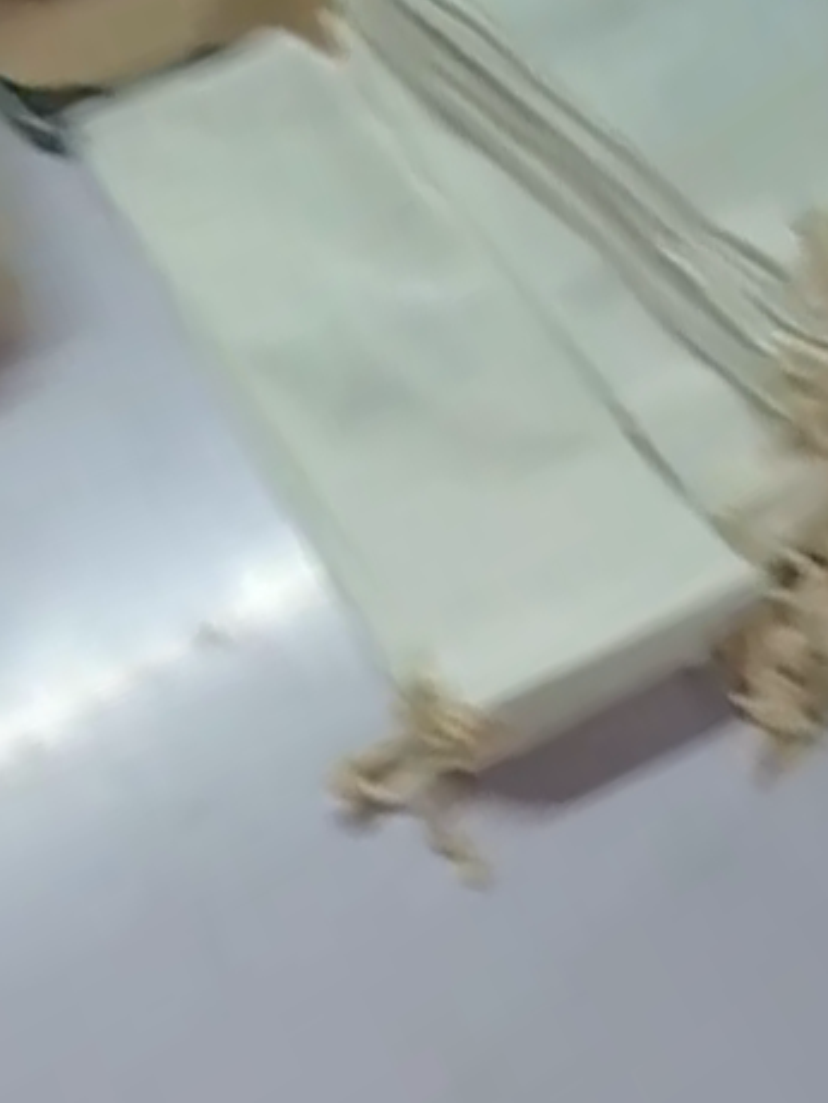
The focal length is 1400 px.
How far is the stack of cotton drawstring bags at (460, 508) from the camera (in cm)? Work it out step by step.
Opposite edges: (81, 118), (576, 723)
Actual size ≈ 26.6 cm
Apparent size = sqrt((576 - 81)^2 + (723 - 118)^2) = 782 px
Depth = focal length * actual size / apparent size = 1400 * 26.6 / 782 = 47.6 cm
